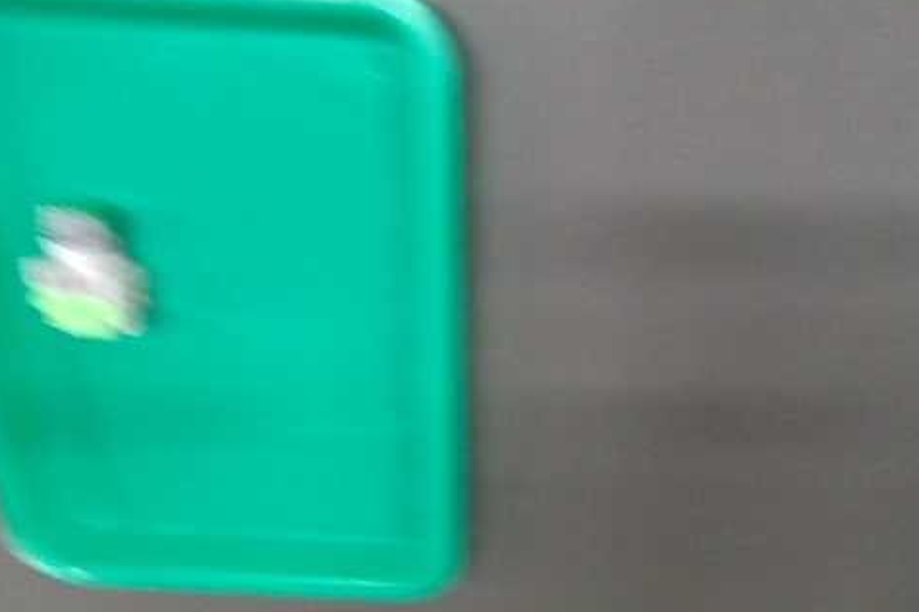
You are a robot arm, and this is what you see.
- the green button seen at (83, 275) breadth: 0.07 m
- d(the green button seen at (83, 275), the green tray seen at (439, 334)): 0.18 m
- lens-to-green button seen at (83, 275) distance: 0.37 m
